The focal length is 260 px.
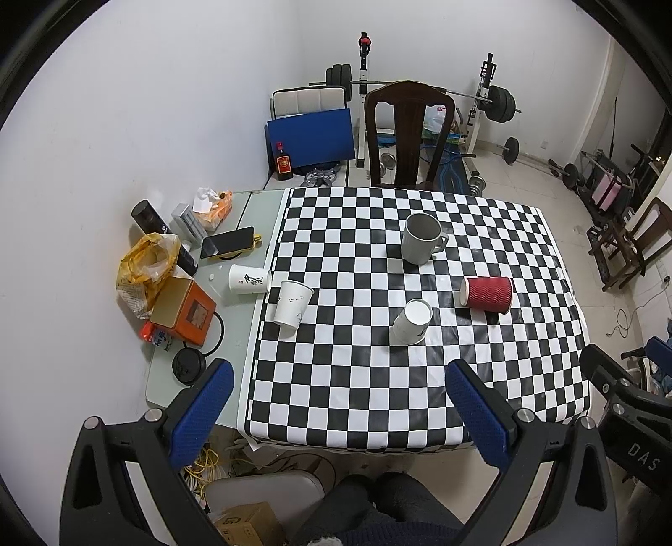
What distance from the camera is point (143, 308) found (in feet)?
1.471

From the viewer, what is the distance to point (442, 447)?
0.423 m

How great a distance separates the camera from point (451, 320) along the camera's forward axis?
0.538m

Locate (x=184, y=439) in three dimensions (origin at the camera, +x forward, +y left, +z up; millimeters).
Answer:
(67, 54, -55)

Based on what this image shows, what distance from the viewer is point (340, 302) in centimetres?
57.6

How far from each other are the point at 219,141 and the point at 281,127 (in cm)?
50.1

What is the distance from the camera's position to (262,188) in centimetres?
124.4

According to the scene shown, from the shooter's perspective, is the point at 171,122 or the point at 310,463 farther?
the point at 310,463

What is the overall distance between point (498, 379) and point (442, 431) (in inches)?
6.69

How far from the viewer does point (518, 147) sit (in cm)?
186.7

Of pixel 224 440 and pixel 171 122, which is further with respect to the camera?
pixel 224 440

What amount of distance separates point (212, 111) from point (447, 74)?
2.047 metres

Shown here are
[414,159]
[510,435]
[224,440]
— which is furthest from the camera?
[414,159]

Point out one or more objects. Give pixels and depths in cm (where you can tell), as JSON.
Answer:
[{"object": "phone", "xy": [228, 242], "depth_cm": 65.8}, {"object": "yellow bag", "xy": [145, 264], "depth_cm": 42.7}, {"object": "checkered table", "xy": [336, 398], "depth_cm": 47.2}, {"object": "white paper cup", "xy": [412, 321], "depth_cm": 45.0}, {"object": "dark wooden chair", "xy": [407, 135], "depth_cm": 103.1}, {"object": "grey mug", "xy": [421, 237]}]

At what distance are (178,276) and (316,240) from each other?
367 millimetres

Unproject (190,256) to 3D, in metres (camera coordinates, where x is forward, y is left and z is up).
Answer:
(0.607, 0.396, 0.072)

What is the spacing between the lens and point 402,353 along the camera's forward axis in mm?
510

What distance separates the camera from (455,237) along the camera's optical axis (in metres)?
0.650
